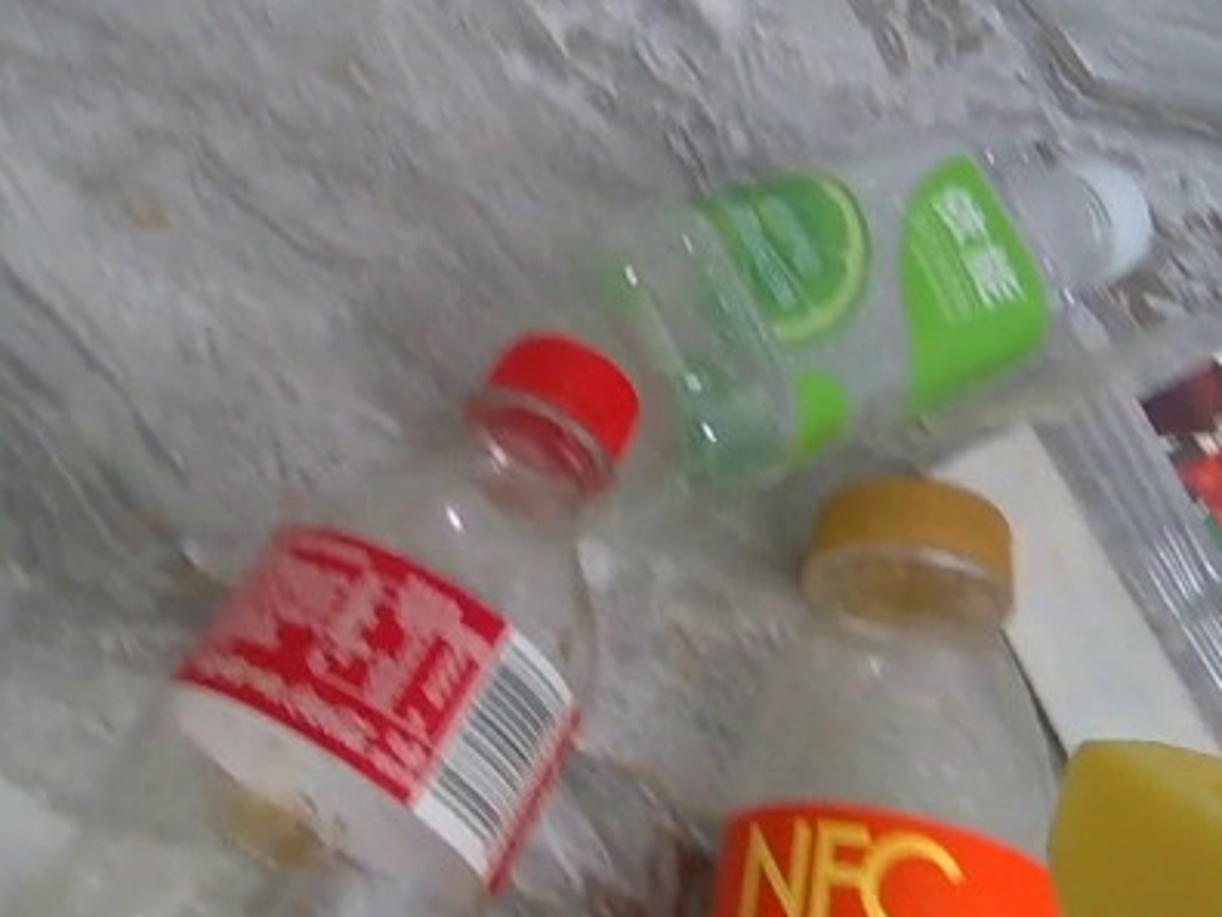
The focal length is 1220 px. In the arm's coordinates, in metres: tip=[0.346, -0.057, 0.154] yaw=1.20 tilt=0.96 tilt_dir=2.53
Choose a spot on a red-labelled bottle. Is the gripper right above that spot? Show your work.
Red-labelled bottle: pixel (371, 708)
Where the gripper would land: (243, 881)
Offset right in the image ≈ 0.015 m
Offset up in the image ≈ 0.022 m
Image right, in the arm's axes = (cos(yaw), sin(yaw)) = (cos(1.20), sin(1.20)) = (0.362, 0.932)
Image up, in the arm's axes = (-sin(yaw), cos(yaw)) = (-0.932, 0.362)
Move = offset right * image right + offset up * image up = 0.015 * (0.362, 0.932) + 0.022 * (-0.932, 0.362) = (-0.015, 0.022) m
New position = tip + move = (0.346, -0.057) + (-0.015, 0.022) = (0.331, -0.035) m
Distance to move = sqrt((-0.015)^2 + 0.022^2) = 0.027 m
Lined up (within 0.02 m)? 0.027 >= 0.02, so no
